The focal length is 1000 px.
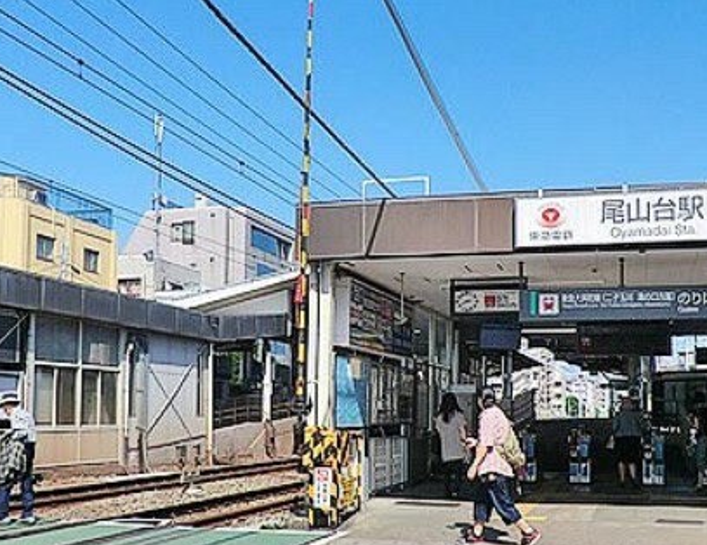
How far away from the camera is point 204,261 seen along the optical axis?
66.4 meters

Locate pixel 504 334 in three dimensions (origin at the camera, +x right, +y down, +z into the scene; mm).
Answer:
(2224, 911, 14724)

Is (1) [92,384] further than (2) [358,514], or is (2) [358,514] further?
(1) [92,384]

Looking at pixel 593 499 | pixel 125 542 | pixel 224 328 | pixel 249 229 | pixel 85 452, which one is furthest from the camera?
pixel 249 229

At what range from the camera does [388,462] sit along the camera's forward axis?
54.1 ft

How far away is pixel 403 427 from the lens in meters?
17.4

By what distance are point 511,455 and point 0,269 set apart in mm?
11271

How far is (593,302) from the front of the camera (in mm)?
12797

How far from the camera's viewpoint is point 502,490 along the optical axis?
34.9 ft

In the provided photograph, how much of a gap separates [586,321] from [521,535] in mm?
3261

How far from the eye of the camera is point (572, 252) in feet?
41.7

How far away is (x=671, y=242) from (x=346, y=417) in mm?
5055

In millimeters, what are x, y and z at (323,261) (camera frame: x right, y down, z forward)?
(-401, -146, 13711)

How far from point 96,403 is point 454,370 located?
7.69 metres

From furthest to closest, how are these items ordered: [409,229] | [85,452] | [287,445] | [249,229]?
[249,229] > [287,445] > [85,452] > [409,229]

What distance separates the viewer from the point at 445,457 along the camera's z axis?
599 inches

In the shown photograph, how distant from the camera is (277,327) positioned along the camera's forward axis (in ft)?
90.7

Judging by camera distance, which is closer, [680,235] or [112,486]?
[680,235]

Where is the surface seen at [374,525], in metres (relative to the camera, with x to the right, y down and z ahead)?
(0.26, 3.21, 12.54)

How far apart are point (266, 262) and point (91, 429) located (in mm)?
51160

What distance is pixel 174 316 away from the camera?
79.6ft

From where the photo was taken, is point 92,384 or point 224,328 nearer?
point 92,384

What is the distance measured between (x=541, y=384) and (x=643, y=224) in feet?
50.1
